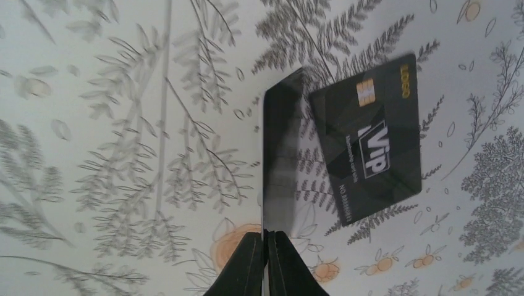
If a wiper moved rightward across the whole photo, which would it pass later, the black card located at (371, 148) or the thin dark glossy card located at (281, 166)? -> The black card.
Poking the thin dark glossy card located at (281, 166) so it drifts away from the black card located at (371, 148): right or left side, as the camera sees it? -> Right.
